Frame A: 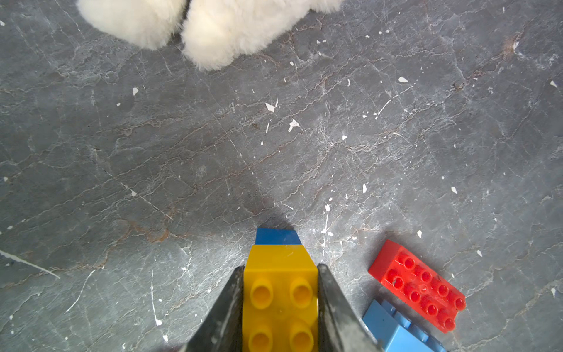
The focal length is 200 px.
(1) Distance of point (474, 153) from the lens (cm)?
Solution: 18.5 cm
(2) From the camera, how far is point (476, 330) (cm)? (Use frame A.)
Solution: 17.3 cm
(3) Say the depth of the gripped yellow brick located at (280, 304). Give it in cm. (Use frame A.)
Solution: 7.7 cm
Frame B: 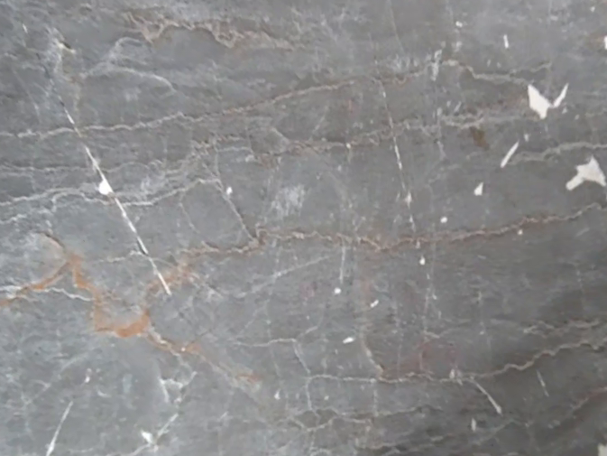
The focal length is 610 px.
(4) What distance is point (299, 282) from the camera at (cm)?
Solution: 17.1 cm
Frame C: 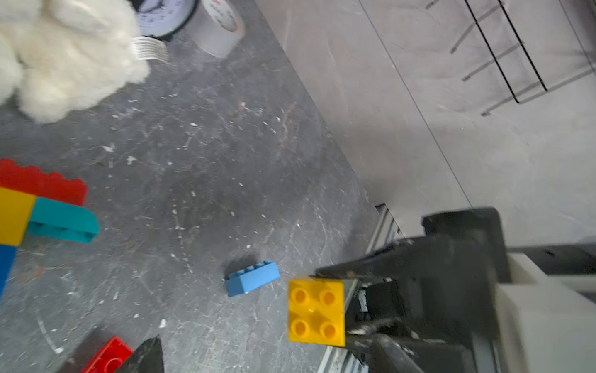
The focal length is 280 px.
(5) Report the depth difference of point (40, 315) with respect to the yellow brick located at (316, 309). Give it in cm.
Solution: 4.1 cm
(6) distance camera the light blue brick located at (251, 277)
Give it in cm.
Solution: 32.2 cm
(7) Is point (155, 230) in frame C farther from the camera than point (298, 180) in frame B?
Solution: yes
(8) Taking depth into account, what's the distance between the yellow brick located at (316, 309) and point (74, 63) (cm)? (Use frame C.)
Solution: 27.8 cm
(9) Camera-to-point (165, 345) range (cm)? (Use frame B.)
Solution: 17.4 cm
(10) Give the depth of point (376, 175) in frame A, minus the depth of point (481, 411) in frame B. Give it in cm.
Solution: 2.3 cm
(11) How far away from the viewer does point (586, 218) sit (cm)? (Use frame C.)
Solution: 62.7 cm
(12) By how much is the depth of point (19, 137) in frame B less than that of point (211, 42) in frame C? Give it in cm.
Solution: 25.8 cm
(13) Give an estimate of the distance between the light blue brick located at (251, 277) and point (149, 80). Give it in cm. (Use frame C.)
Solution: 27.5 cm
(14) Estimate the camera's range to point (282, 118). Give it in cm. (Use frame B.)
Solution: 18.4 cm
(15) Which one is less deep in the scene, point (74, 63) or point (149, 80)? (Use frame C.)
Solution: point (74, 63)
